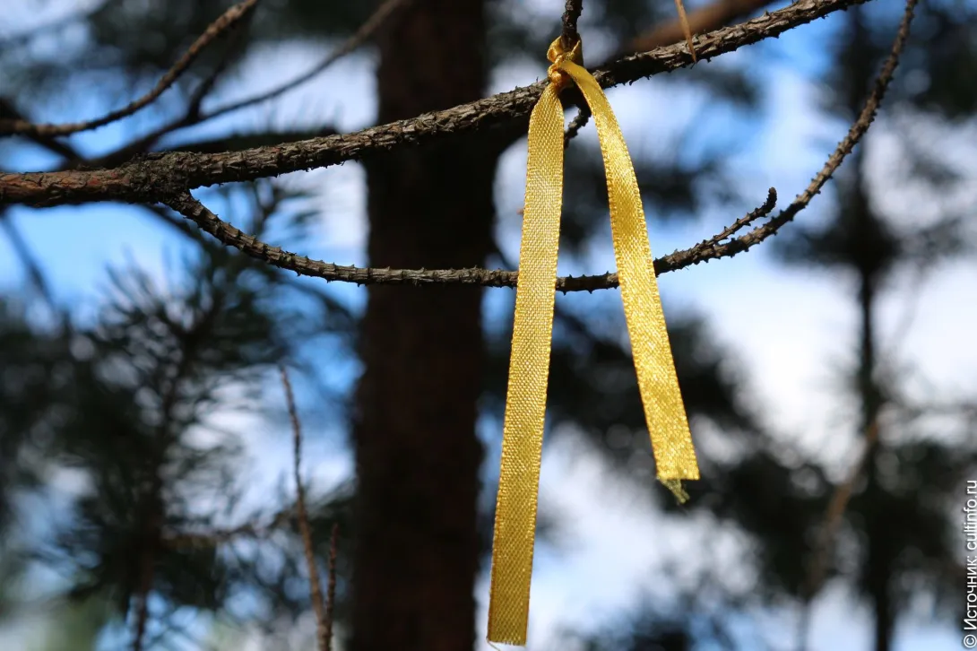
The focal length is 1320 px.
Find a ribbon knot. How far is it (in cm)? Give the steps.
Position in the image: (542, 332)
Endpoints: (523, 639), (582, 47)
Size in pixels = √((582 − 523)² + (639 − 47)²) = 595 px
True size ≈ 16.0 cm
Depth = focal length × true size / size in pixels = 1320 × 16.0 / 595 = 35.5 cm
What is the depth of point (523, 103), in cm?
34.8
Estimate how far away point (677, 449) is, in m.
0.344
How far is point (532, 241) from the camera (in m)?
0.360
